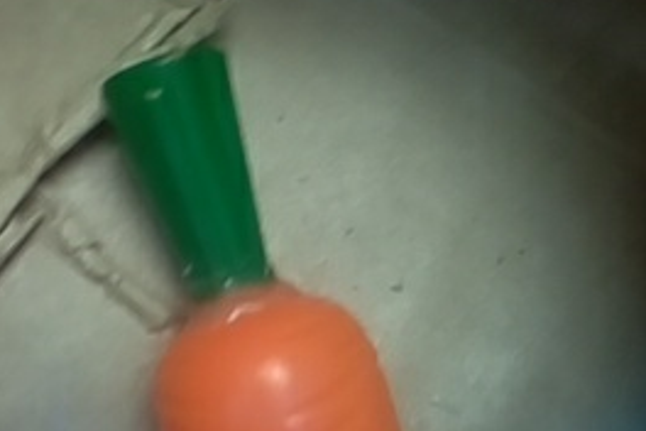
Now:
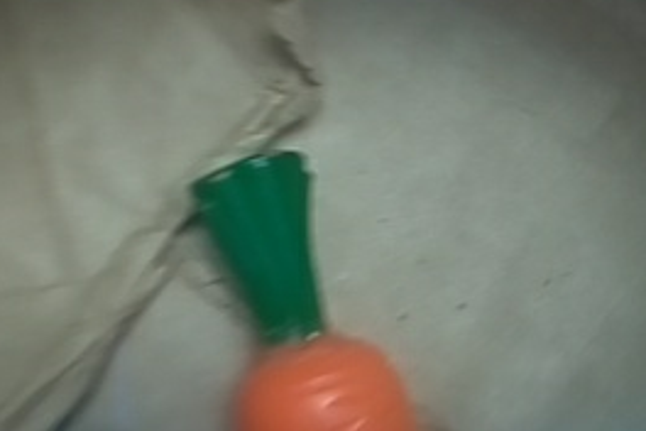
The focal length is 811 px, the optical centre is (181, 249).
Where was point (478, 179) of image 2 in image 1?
[419, 133]
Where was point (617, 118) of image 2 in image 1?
[584, 67]
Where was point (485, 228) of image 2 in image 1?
[428, 193]
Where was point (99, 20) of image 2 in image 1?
out of view
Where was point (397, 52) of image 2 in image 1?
out of view
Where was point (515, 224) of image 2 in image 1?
[463, 188]
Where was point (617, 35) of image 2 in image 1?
out of view
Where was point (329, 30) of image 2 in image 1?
out of view
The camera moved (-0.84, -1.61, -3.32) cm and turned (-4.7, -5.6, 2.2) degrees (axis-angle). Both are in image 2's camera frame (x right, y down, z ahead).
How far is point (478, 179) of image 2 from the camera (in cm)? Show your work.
Match in image 1: (419, 133)
Lens distortion: small
With the camera's turn undone = (419, 133) rotated by (4.7, 5.6, -2.2) degrees = (506, 48)
Shift in y = 48 − 179 = -131 px
Pixels from centre = 48 − 249 = -201 px
Depth = (focal length × move down − pixels from centre × move ahead) / shift = (811 × (-1.61) − (-201) × (-3.32)) / (-131) = (-1305.71 − 667.32) / (-131) = -1973.03 / (-131) = 15.1 cm
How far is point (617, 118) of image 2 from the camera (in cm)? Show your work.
Match in image 1: (584, 67)
Lens distortion: too large to triangulate
Estimated depth ≈ 14.6 cm
